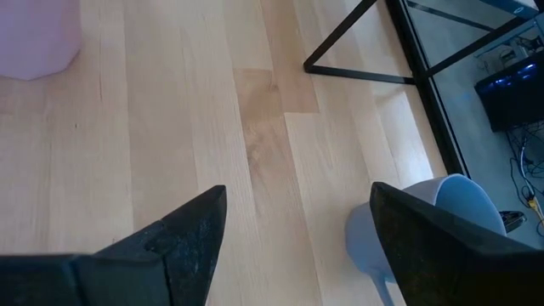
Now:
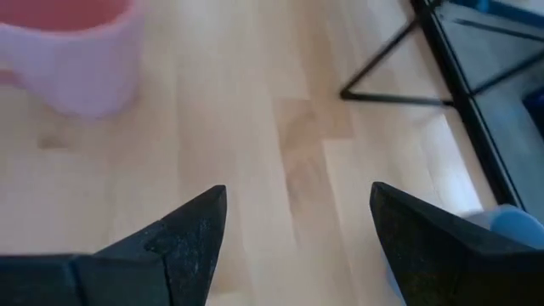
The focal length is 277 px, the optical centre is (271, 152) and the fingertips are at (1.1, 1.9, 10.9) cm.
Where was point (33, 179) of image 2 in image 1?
out of view
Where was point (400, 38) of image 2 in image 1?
[366, 10]
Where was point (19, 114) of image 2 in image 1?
out of view
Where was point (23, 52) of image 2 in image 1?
out of view
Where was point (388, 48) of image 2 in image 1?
[353, 20]
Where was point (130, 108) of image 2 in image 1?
[71, 70]
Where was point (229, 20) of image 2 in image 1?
out of view
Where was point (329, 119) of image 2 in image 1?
[292, 92]
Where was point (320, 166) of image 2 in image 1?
[283, 139]
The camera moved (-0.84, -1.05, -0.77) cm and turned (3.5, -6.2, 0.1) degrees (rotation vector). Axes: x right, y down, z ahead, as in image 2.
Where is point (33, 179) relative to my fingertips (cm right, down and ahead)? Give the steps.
Match in image 1: out of view, so can't triangulate
Depth ≈ 18.5 cm
Right of the camera ≈ -16.1 cm
Down from the camera ≈ 1.9 cm
From the fingertips = (right, down, depth) − fingertips = (-16.1, 1.9, 18.5) − (1.1, 1.9, 10.9) = (-17.2, 0.0, 7.6) cm
If I closed now, would that point be between the fingertips? no
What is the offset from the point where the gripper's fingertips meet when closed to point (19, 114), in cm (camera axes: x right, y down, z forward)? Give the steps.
Match in image 1: out of view, so can't triangulate
Depth ≈ 19.7 cm
Right of the camera ≈ -18.1 cm
Down from the camera ≈ -2.7 cm
From the fingertips = (right, down, depth) − fingertips = (-18.1, -2.7, 19.7) − (1.1, 1.9, 10.9) = (-19.2, -4.6, 8.8) cm
If I closed now, would that point be between the fingertips? no
